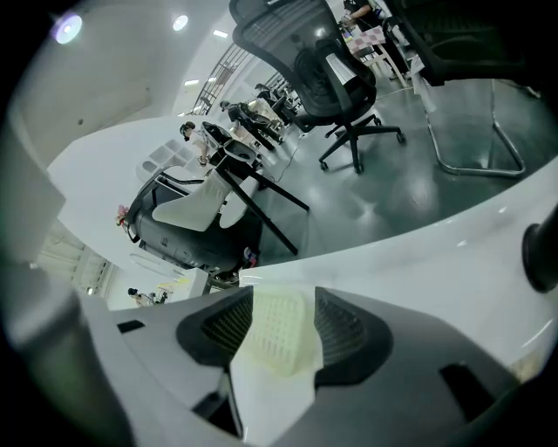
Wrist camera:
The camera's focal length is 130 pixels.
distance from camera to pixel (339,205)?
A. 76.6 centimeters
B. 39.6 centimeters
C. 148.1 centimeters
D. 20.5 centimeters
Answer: A
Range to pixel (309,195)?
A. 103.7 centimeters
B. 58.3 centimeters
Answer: A
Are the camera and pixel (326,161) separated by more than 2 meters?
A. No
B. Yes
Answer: A
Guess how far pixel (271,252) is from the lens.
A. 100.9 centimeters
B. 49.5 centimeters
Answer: A
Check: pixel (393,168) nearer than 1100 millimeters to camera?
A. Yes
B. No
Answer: A
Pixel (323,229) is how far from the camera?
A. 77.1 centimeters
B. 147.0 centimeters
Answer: A
